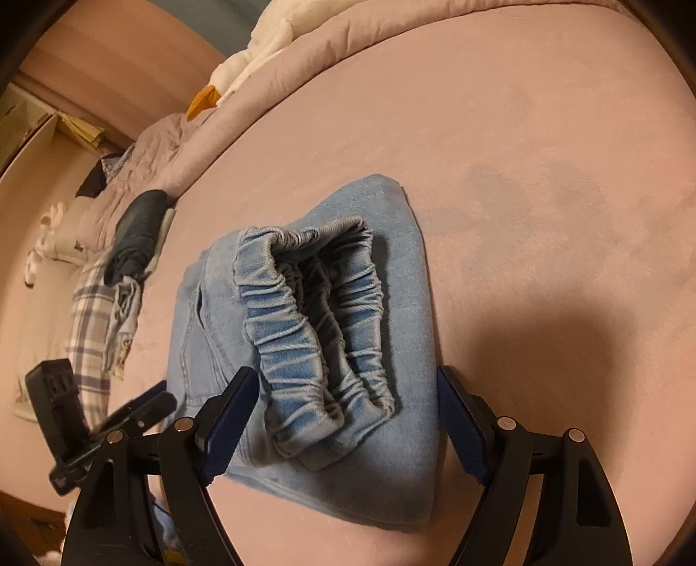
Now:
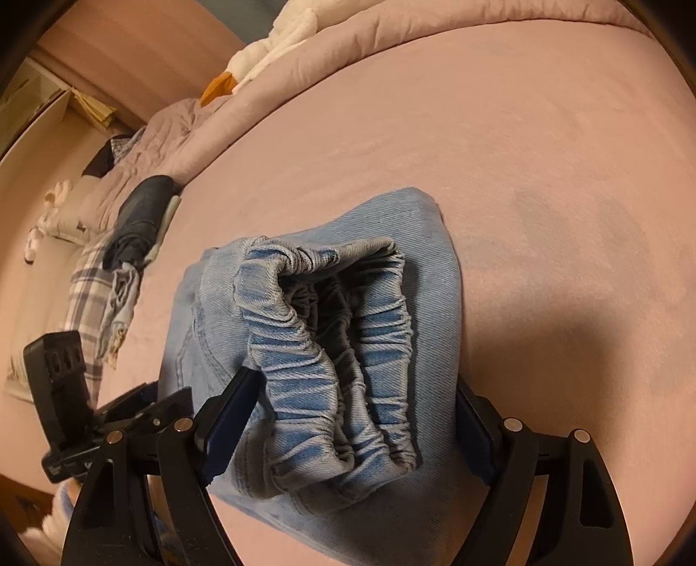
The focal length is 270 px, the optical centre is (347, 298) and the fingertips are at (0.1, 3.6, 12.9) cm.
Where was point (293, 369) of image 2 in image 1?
[281, 340]
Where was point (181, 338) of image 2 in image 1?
[183, 332]
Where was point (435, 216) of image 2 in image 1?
[398, 196]
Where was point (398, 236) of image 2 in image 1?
[366, 215]
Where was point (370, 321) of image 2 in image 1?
[347, 289]
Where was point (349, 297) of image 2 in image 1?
[328, 271]
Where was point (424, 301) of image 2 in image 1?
[393, 268]
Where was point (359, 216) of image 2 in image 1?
[332, 202]
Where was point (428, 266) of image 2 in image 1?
[394, 239]
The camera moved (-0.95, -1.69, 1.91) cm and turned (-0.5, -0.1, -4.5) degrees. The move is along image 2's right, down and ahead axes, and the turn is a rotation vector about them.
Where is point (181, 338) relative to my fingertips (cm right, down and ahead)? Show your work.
In image 1: (183, 332)
Lens distortion: too large to triangulate
Depth: about 20.1 cm
Right of the camera: about -14.6 cm
Down from the camera: about 3.5 cm
Offset = (right, down, depth) - fingertips = (-14.6, 3.5, 20.1) - (0.1, 3.6, 12.9) = (-14.7, -0.1, 7.2) cm
If I closed now, would that point be between the fingertips? no
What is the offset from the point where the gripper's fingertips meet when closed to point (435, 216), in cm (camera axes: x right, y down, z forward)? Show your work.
In image 1: (398, 196)
Lens distortion: too large to triangulate
Depth: about 12.7 cm
Right of the camera: about 4.4 cm
Down from the camera: about -4.2 cm
Offset = (right, down, depth) - fingertips = (4.4, -4.2, 12.7) - (0.1, 3.6, 12.9) = (4.3, -7.8, -0.2) cm
If I closed now, would that point be between the fingertips? no
